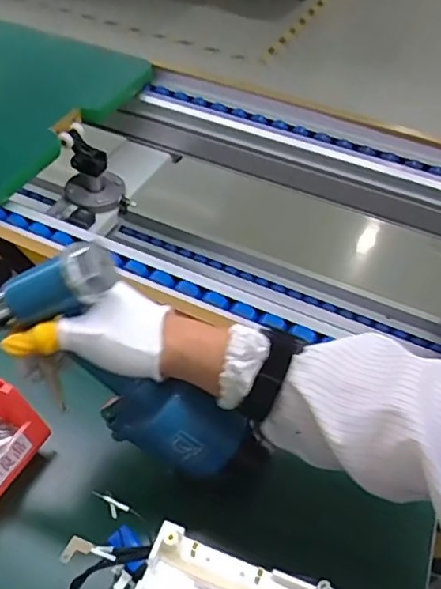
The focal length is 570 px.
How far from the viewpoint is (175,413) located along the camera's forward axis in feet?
1.500

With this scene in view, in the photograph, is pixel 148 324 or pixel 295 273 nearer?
pixel 148 324

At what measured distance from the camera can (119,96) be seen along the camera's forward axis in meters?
1.171

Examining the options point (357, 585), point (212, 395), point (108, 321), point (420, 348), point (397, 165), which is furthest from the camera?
point (420, 348)

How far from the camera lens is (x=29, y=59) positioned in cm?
117.9

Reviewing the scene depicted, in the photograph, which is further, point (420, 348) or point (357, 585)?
point (420, 348)

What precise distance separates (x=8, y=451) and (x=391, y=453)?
341mm

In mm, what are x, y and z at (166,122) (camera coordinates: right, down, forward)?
(-110, -339, 1151)

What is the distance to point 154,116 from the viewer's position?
1159 millimetres

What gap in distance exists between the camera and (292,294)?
1.346 m

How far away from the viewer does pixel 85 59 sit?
45.62 inches

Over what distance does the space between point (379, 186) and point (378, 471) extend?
0.702m

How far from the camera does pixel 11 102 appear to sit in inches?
48.15

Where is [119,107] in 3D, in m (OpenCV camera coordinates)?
(-0.209, -0.378, 1.180)

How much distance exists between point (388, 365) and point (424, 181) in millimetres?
643

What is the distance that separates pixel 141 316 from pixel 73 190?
25.79 inches

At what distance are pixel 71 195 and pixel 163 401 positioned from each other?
0.651m

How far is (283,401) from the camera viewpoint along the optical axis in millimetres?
414

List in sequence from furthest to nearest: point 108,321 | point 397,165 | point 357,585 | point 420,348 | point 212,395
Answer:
1. point 420,348
2. point 397,165
3. point 357,585
4. point 212,395
5. point 108,321

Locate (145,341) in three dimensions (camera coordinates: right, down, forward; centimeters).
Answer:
(-5.5, 3.5, 40.7)

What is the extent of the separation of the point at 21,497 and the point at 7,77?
96.2 cm

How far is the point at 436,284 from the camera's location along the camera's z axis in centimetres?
117.9

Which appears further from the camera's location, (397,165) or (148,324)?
(397,165)
